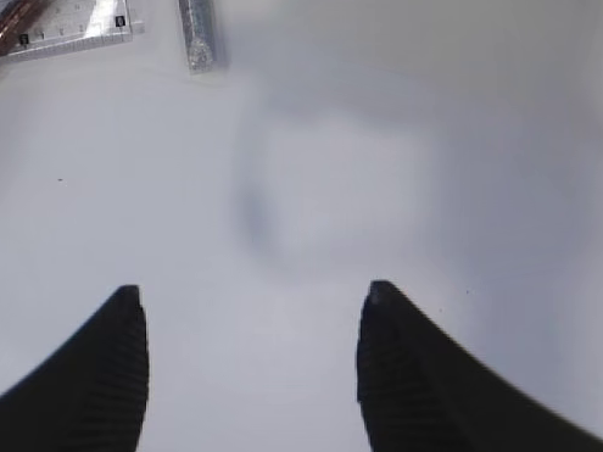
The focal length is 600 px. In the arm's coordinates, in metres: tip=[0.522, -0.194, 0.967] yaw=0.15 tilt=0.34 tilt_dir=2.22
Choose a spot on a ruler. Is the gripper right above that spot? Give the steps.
Ruler: at (90, 15)
Going straight down, the gripper lands at: (301, 179)
Gap right in the picture ≈ -0.106 m
Gap up in the picture ≈ 0.080 m
Picture right, in the arm's axes = (cos(yaw), sin(yaw)) = (cos(0.15), sin(0.15)) = (0.989, 0.149)
Picture up, in the arm's axes = (-sin(yaw), cos(yaw)) = (-0.149, 0.989)
Move = gap right · picture right + gap up · picture up = -0.106 · (0.989, 0.149) + 0.080 · (-0.149, 0.989) = (-0.117, 0.063) m
Target = tip + move = (0.522, -0.194) + (-0.117, 0.063) = (0.405, -0.131) m
Length of the move = √((-0.117)² + 0.063²) = 0.133 m
Lined up (within 0.02 m)? 0.133 ≥ 0.02, so no
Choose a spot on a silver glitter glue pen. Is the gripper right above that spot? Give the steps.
Silver glitter glue pen: at (196, 14)
Going straight down, the gripper lands at: (301, 179)
Gap right in the picture ≈ -0.050 m
Gap up in the picture ≈ 0.078 m
Picture right, in the arm's axes = (cos(yaw), sin(yaw)) = (cos(0.15), sin(0.15)) = (0.989, 0.149)
Picture up, in the arm's axes = (-sin(yaw), cos(yaw)) = (-0.149, 0.989)
Move = gap right · picture right + gap up · picture up = -0.050 · (0.989, 0.149) + 0.078 · (-0.149, 0.989) = (-0.061, 0.070) m
Target = tip + move = (0.522, -0.194) + (-0.061, 0.070) = (0.461, -0.124) m
Length of the move = √((-0.061)² + 0.070²) = 0.093 m
Lined up (within 0.02 m)? 0.093 ≥ 0.02, so no
